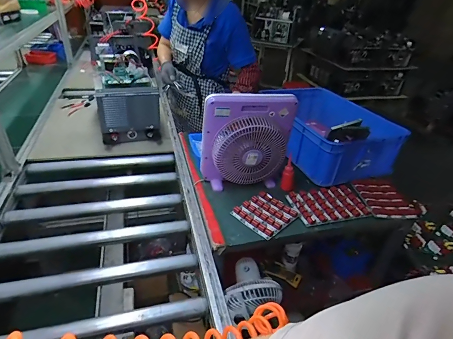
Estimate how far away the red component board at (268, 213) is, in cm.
103.2
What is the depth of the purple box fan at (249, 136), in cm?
108.0
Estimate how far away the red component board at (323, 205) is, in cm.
110.4
